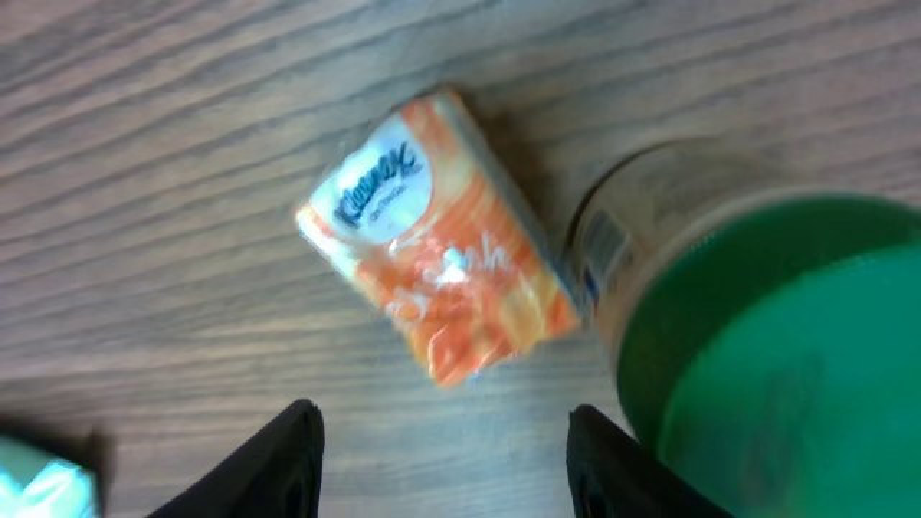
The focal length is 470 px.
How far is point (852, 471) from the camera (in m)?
0.075
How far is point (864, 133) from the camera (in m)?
0.133
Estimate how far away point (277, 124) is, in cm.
14.1
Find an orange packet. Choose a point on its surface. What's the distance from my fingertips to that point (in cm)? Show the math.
Where the fingertips would meet: pixel (455, 428), depth ~ 9.5 cm
Orange packet: pixel (418, 217), depth ~ 12.0 cm
Ahead = object depth - fingertip depth = 12.0 - 9.5 = 2.5 cm
Right of the fingertips ~ -1.0 cm
Down from the fingertips ~ -4.5 cm
Total distance = sqrt(ahead**2 + right**2 + down**2) = sqrt(2.5**2 + (-1.0)**2 + (-4.5)**2) = 5.2 cm
